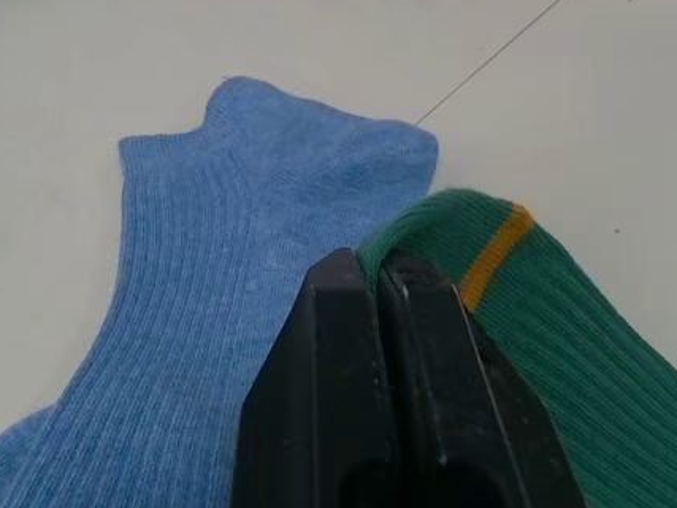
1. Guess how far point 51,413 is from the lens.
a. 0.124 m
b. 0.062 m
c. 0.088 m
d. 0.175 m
a.
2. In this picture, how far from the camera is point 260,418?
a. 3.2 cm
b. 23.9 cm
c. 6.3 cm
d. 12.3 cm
c.
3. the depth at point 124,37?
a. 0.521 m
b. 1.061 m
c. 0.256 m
c.
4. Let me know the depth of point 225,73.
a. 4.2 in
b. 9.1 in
b.
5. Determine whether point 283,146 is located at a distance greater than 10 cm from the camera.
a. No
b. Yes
b.
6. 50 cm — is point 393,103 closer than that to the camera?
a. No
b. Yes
b.
